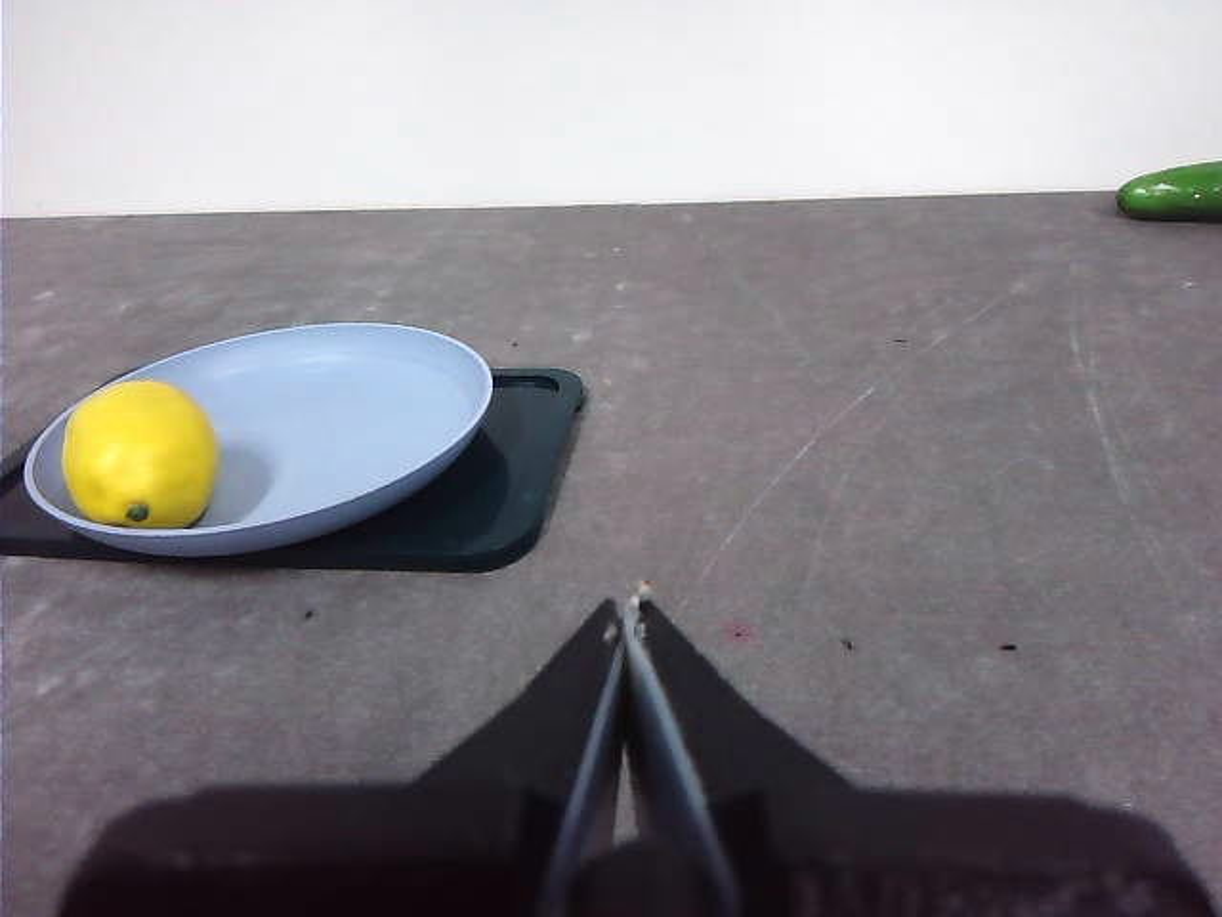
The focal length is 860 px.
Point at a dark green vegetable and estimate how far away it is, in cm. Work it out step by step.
Position in the image: (1169, 188)
Endpoints: (1168, 169), (1168, 220)
Span in pixels = 220 - 169 = 51 px
Real span ~ 3.8 cm
Depth = focal length * real span / span in pixels = 860 * 3.8 / 51 = 64.1 cm
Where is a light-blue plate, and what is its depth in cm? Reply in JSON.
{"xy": [365, 409], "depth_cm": 43.7}
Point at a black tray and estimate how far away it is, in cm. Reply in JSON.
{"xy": [501, 488], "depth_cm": 37.9}
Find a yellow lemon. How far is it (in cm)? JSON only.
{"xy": [140, 457], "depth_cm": 32.4}
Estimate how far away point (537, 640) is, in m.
0.31
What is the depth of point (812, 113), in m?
0.71
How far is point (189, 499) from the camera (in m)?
0.34
